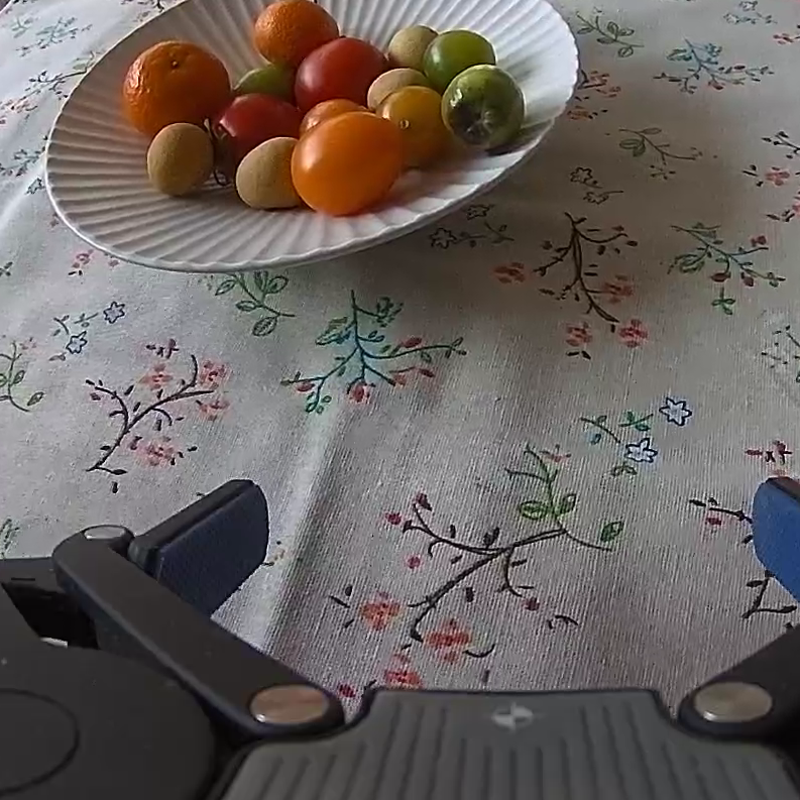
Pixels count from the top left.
The direct distance between the green fruit at x=484, y=109 and the orange tomato at x=350, y=159 works out to 4.4 centimetres.
The green fruit at x=484, y=109 has a width of 2.7 centimetres.
From where the picture was taken, the orange tomato at x=350, y=159 is about 22.5 centimetres away.
